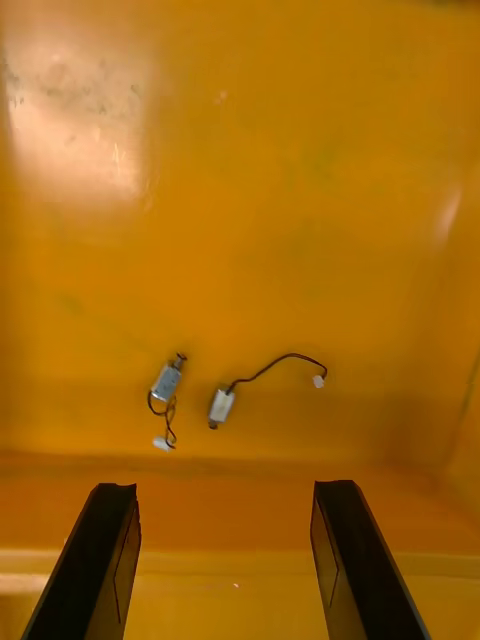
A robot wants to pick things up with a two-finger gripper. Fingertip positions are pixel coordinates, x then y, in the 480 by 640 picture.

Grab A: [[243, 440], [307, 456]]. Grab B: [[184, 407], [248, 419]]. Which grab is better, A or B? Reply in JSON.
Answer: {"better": "B", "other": "misses"}

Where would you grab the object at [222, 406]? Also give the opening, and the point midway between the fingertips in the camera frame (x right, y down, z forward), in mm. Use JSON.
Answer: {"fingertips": [[193, 399], [245, 409]], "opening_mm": 33, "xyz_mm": [-6, 58, 241]}

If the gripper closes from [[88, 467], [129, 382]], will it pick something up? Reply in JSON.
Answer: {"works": false, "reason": "misses"}

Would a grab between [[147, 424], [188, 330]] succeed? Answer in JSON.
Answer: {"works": true}

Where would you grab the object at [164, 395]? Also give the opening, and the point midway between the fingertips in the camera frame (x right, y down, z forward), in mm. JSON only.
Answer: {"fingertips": [[142, 366], [192, 391]], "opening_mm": 34, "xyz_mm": [-37, 41, 234]}

